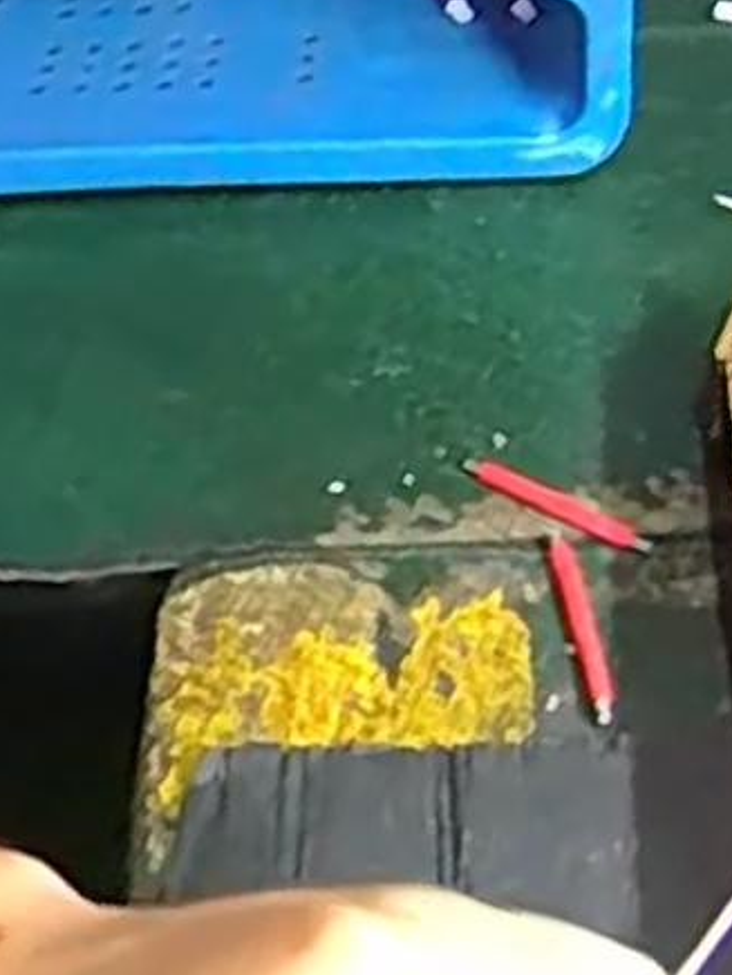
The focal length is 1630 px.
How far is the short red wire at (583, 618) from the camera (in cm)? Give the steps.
Opposite edges: (555, 534), (610, 724)
True size ≈ 5.1 cm
Apparent size = √((610 - 555)² + (724 - 534)²) = 198 px
Depth = focal length × true size / apparent size = 1630 × 5.1 / 198 = 42.0 cm
